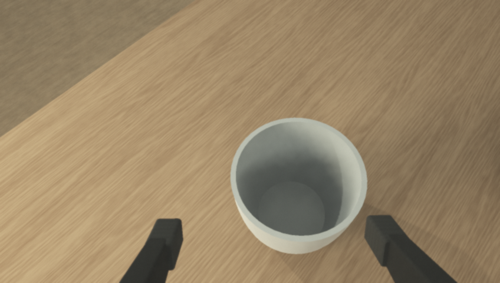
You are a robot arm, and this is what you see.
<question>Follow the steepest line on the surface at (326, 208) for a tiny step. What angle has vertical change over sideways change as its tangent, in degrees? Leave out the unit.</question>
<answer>68</answer>
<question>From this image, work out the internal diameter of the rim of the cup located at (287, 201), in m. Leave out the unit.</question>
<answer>0.09</answer>
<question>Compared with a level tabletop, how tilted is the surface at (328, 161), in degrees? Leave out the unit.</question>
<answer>85</answer>
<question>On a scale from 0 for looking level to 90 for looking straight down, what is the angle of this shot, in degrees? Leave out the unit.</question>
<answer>59</answer>
